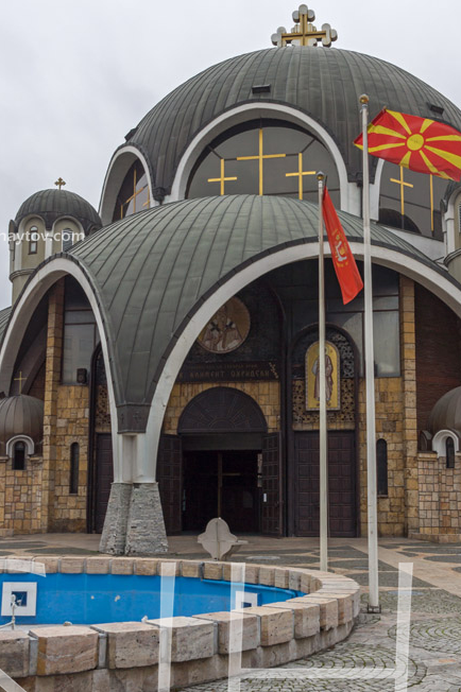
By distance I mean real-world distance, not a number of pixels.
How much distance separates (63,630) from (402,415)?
17920mm

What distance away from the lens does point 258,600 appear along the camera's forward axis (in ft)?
33.7

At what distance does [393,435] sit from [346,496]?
84.4 inches

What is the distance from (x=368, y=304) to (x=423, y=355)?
13965 millimetres

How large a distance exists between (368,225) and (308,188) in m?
17.6

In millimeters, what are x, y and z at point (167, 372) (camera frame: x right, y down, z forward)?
(-1438, 597, 18509)

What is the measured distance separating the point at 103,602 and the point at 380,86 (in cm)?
2396

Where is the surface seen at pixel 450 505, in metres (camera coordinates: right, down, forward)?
(5.79, 4.20, 20.97)

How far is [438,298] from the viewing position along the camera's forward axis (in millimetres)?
23818

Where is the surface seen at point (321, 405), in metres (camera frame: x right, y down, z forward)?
(1.29, 0.85, 11.48)

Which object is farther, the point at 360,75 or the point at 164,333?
the point at 360,75

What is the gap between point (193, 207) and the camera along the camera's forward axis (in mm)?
23405

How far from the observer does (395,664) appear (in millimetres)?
6574

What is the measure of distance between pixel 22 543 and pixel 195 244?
8.57m

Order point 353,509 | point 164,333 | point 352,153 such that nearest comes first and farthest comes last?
point 164,333
point 353,509
point 352,153

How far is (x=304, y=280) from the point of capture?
23735 millimetres

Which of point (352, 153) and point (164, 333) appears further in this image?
point (352, 153)

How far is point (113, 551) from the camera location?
56.9 ft

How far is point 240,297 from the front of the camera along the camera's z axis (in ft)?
78.1

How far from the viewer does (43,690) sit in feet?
17.7

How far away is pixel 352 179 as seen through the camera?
26790 millimetres

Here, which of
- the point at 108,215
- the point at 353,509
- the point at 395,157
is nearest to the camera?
the point at 395,157

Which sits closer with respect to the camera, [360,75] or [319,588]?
[319,588]
